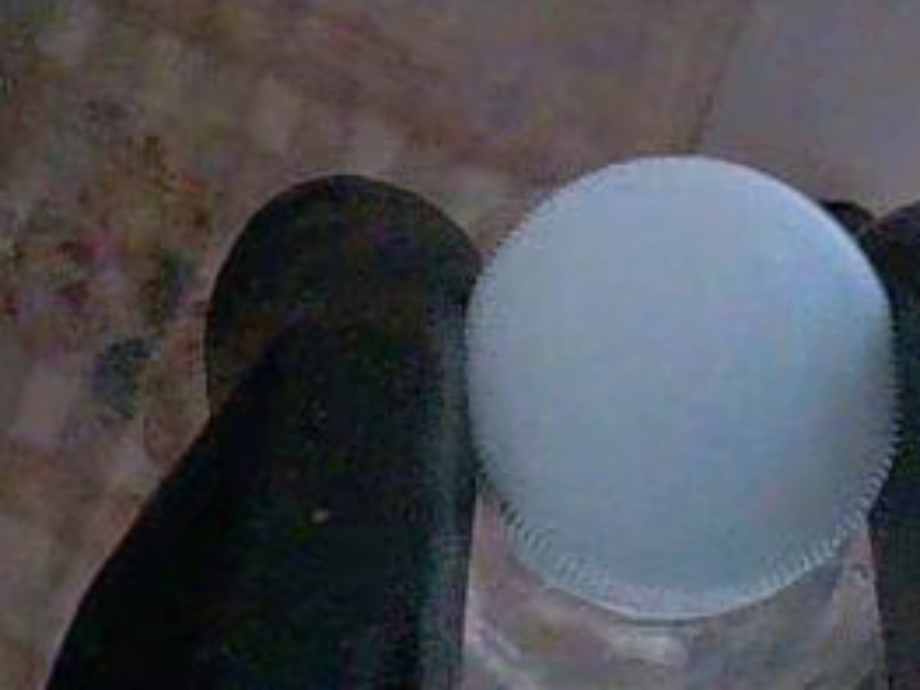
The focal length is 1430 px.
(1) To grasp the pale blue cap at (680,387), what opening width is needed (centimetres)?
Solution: 2.6 centimetres
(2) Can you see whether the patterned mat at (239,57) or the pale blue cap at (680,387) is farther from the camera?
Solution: the patterned mat
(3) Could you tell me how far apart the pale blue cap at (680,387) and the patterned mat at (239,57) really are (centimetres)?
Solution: 64.4 centimetres
